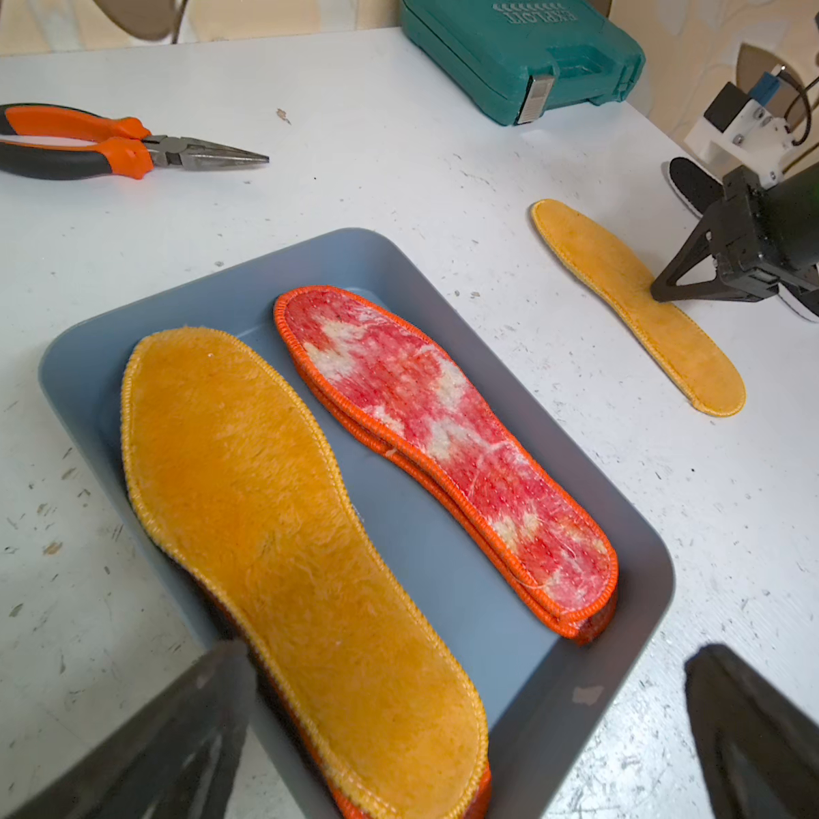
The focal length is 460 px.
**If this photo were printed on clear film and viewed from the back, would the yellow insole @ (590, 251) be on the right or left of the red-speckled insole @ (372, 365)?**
left

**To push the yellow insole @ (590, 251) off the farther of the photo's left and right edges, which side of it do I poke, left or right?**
right

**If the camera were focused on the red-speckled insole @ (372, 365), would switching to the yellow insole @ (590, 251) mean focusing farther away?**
yes

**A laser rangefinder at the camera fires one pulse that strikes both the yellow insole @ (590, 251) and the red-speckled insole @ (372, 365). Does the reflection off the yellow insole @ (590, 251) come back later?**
yes

